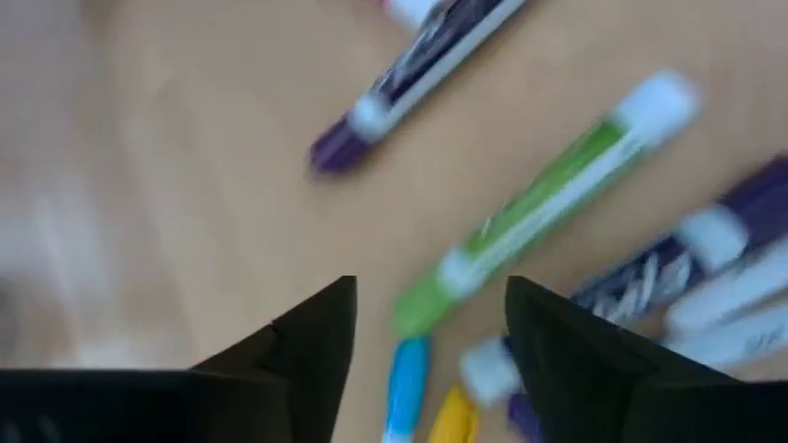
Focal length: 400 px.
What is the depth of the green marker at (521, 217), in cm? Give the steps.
True size ≈ 13.5 cm
Edges: (394, 321), (684, 87)
Apparent size = sqrt((684 - 394)^2 + (321 - 87)^2) = 373 px
Distance from the camera = focal length * true size / apparent size = 400 * 13.5 / 373 = 14.5 cm
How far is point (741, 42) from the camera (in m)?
0.133
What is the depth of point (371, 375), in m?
0.181
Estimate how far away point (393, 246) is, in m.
0.181
